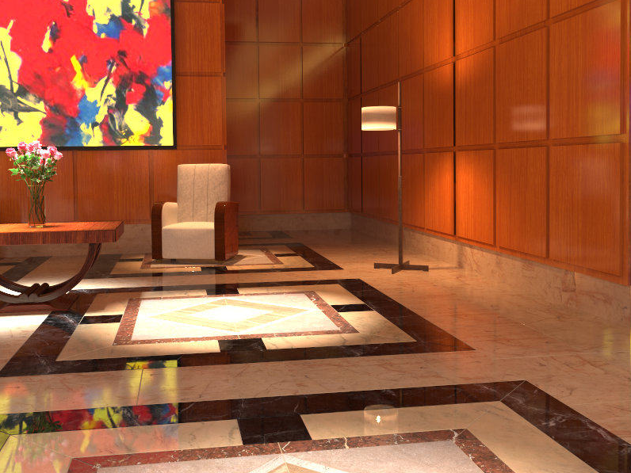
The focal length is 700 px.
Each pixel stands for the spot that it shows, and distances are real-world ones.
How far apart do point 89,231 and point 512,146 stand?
3.09 m

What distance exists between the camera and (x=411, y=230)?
770 cm

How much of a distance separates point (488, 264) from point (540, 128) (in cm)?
140

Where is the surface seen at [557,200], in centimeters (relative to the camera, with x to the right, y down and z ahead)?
(158, -24, 465)

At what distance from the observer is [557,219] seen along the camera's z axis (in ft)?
15.3

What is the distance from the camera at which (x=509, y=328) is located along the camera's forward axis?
406 cm

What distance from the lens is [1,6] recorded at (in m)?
7.00

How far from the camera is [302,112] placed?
10.0 meters

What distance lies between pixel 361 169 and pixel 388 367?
635cm

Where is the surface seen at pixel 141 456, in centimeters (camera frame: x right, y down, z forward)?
(-56, 71, 231)

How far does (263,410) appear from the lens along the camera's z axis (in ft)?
9.00

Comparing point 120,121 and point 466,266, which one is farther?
point 120,121

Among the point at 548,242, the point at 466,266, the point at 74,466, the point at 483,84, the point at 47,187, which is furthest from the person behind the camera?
the point at 47,187

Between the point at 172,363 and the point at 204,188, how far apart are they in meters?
3.89

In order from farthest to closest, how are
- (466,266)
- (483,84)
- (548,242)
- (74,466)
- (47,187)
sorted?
(47,187) > (466,266) > (483,84) > (548,242) > (74,466)

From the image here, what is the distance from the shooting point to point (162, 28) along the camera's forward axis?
734 centimetres

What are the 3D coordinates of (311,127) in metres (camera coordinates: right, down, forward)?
(-0.05, -1.56, 10.03)

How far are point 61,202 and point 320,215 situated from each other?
398cm

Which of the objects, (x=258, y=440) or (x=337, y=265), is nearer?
(x=258, y=440)

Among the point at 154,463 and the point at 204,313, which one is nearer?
the point at 154,463

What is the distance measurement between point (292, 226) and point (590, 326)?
6380mm

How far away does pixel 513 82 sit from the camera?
5.16 m

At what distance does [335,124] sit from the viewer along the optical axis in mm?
10094
